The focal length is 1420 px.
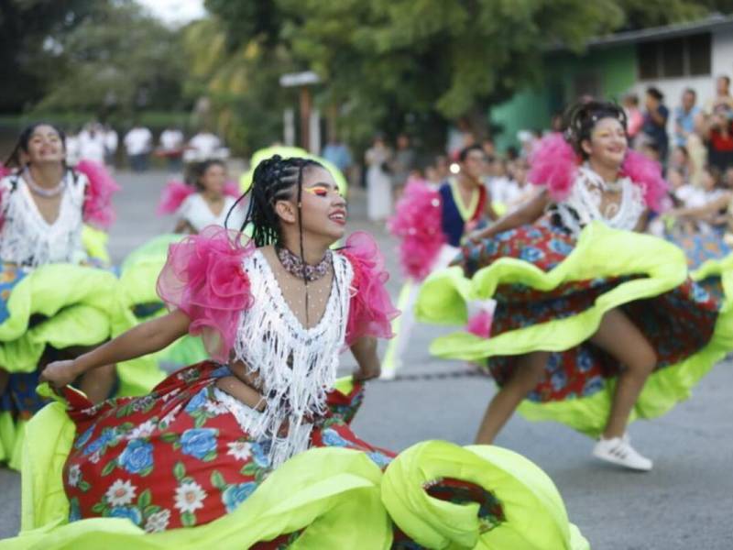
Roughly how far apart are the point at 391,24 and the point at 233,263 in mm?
17198

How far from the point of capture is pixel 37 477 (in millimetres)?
4602

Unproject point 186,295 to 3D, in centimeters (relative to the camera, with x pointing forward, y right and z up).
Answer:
(446, -57, -6)

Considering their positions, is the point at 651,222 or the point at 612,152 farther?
the point at 651,222

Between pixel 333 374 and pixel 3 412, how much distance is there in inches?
127

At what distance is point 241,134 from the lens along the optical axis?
43565 mm

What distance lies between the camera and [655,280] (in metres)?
6.39

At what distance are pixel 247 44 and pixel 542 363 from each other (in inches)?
970

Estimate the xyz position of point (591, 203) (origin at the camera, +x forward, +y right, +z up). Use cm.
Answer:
(688, 109, 34)

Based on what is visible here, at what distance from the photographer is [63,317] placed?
6.93 m

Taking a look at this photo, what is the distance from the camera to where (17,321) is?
677 centimetres

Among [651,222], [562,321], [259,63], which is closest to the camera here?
[562,321]

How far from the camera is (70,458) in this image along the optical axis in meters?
4.52

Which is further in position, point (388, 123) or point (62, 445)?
point (388, 123)

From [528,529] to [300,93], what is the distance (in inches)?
1267

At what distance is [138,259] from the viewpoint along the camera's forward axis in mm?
8274

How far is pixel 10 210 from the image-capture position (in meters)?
7.33

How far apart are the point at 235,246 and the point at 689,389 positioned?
11.2 ft

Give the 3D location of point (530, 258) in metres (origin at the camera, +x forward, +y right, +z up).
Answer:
(6.65, 0.77, 0.08)

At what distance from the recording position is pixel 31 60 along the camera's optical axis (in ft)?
188

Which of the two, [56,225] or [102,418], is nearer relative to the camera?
[102,418]

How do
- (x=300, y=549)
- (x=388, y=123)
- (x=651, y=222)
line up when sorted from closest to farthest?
(x=300, y=549), (x=651, y=222), (x=388, y=123)

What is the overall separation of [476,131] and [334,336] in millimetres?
18511
